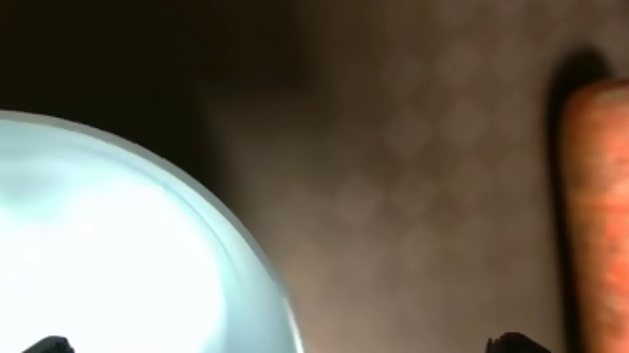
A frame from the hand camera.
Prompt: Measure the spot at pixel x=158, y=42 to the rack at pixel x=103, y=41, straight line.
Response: I don't see any rack in this image.

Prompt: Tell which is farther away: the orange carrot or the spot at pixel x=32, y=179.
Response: I'd go with the orange carrot.

